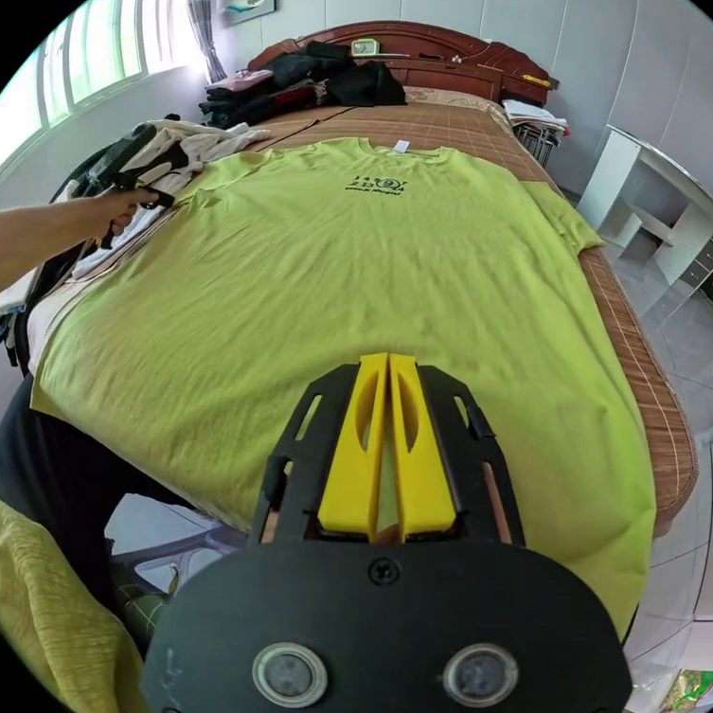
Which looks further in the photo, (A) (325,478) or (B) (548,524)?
(B) (548,524)

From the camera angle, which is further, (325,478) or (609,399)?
(609,399)

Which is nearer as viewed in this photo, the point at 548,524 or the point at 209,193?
the point at 548,524

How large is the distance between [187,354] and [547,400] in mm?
310

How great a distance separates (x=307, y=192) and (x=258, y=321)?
316 millimetres

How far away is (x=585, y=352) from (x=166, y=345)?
41.0cm

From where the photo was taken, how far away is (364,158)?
51.2cm

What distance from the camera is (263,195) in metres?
0.428

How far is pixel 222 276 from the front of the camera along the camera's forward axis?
29.5 centimetres

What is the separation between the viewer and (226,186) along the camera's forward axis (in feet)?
1.536

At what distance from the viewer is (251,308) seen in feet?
0.828

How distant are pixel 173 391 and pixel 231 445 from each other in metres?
0.076

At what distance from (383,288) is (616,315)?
12.40 inches

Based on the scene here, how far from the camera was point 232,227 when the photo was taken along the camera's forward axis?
370mm

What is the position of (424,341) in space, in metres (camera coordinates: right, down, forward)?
(0.057, -0.013, 0.215)

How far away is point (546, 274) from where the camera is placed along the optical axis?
0.275m

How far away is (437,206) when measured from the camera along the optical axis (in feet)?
1.228

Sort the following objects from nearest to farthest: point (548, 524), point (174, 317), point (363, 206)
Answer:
point (548, 524)
point (174, 317)
point (363, 206)

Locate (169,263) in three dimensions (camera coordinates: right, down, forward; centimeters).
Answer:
(-28.0, -13.8, 32.7)

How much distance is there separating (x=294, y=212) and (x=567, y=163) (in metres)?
2.611

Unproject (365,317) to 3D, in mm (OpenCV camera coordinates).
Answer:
(8, -35, 238)

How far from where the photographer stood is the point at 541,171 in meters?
0.528

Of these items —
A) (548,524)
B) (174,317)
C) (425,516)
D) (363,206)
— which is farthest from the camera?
(363,206)
